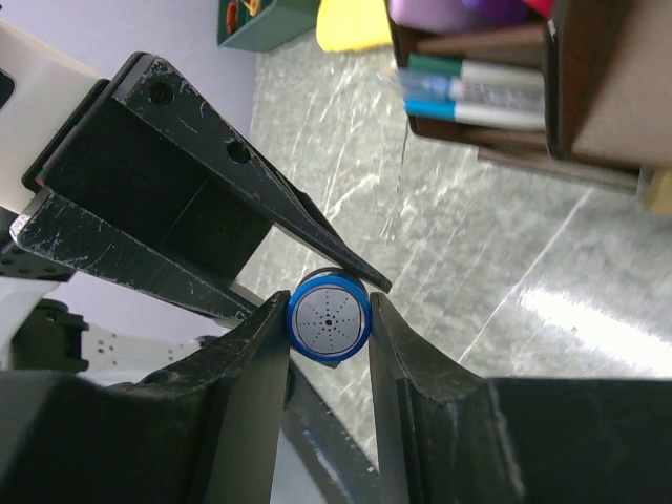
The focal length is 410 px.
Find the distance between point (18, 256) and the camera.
Approx. 9.5 inches

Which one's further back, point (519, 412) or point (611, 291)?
Point (611, 291)

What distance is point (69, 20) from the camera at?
Approx. 26.6 inches

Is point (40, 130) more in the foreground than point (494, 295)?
Yep

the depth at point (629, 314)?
Approx. 9.4 inches

